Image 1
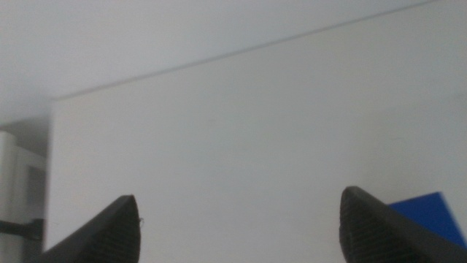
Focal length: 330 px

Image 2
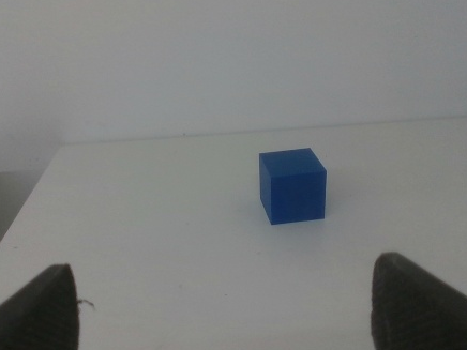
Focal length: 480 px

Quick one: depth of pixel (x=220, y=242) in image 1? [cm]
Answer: Depth: 45.4 centimeters.
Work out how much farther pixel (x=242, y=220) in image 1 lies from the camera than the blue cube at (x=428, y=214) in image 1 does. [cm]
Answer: Looks like 18.2 centimeters.
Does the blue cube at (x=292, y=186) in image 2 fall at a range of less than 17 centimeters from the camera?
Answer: Nope.
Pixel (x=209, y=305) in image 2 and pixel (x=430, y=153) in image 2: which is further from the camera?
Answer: It would be pixel (x=430, y=153) in image 2.
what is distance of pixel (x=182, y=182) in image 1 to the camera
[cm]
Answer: Close to 50.2 centimeters.
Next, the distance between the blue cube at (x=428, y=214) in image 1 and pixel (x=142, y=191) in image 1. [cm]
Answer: About 38.9 centimeters apart.
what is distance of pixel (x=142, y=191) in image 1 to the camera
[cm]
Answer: I'd say 51.5 centimeters.
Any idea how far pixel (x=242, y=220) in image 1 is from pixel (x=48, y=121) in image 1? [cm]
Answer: Straight line: 47.6 centimeters.
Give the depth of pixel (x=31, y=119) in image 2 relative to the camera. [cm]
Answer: 63.8 centimeters or so.
